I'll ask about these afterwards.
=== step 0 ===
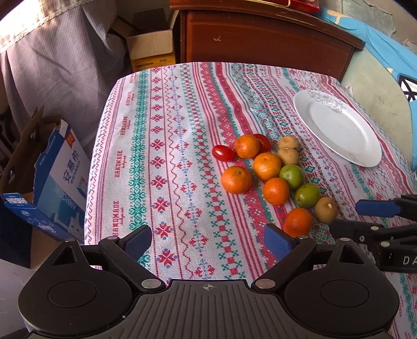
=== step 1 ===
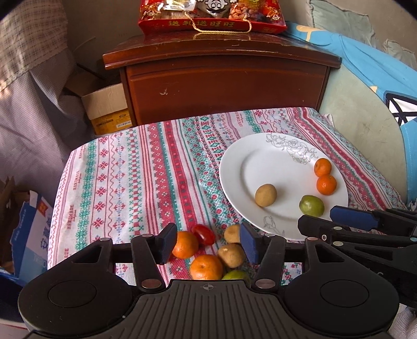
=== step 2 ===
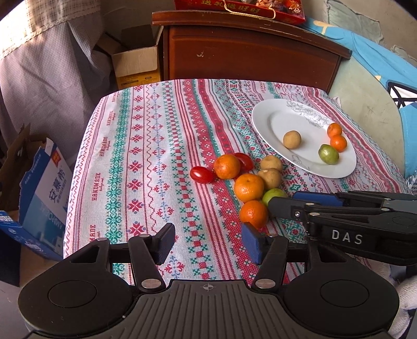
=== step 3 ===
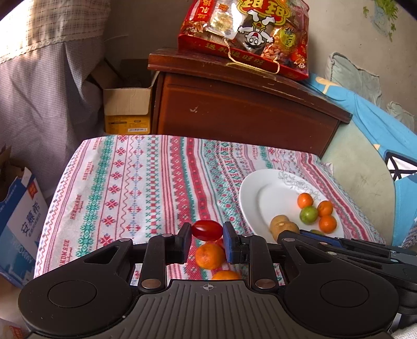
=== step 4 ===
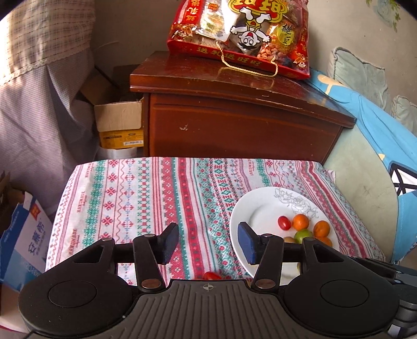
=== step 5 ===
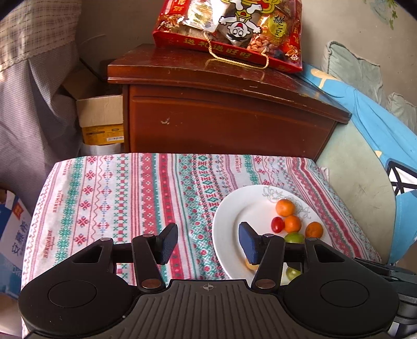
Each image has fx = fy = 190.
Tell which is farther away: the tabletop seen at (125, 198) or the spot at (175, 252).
The tabletop seen at (125, 198).
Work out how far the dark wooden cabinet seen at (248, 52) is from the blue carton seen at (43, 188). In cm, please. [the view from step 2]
55.1 centimeters.
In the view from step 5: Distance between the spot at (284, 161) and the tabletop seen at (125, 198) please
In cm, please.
32.9 centimeters.
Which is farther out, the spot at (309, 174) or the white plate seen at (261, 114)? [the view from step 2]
The white plate seen at (261, 114).
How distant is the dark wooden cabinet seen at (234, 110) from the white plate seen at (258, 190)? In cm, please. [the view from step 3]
16.7 centimeters.
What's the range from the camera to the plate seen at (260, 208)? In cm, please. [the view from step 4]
32.2 centimeters.
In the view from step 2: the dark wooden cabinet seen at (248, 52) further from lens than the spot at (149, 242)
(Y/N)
Y.
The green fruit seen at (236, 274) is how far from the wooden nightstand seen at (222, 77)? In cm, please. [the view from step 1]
32.6 centimeters.
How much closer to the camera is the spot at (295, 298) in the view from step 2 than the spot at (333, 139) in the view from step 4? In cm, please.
36.8 centimeters.
